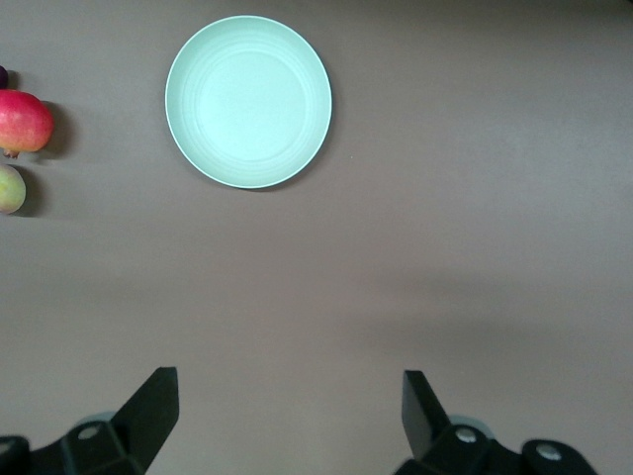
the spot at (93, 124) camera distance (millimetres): 545
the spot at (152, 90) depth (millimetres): 538
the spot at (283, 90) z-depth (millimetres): 534
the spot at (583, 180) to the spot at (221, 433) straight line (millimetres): 678
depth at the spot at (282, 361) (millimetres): 595
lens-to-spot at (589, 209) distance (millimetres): 559
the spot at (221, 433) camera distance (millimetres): 614
